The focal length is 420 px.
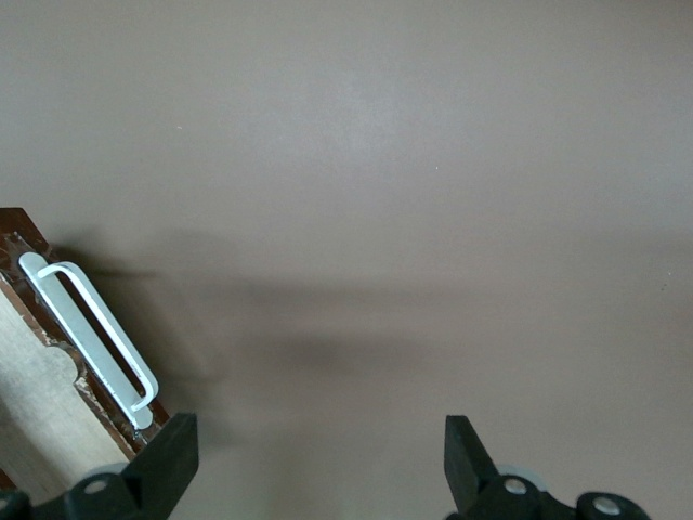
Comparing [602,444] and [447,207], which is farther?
[602,444]

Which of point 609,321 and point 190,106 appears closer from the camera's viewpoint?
point 190,106

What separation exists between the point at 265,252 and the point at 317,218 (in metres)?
0.09

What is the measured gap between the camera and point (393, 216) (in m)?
0.56

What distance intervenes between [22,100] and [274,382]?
0.49 meters

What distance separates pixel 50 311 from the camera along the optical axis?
1.368 ft

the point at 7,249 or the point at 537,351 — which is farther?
the point at 537,351

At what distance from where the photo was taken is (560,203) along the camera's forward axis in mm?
560

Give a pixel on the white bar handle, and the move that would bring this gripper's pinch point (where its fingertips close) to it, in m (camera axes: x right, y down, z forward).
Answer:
[93, 336], offset (-0.254, 0.020, 0.270)

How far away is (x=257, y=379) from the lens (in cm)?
61.4

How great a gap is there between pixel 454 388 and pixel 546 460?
19.2 centimetres

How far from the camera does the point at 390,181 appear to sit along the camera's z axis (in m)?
0.55

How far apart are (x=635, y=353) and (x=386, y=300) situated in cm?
37.3

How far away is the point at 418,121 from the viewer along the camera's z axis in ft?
1.76

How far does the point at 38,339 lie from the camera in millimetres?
430

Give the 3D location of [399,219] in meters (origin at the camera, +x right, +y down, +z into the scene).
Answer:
(0.066, -0.063, 0.564)

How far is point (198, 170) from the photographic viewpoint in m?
0.55

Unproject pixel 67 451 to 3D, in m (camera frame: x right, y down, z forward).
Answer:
(-0.319, 0.209, 0.472)
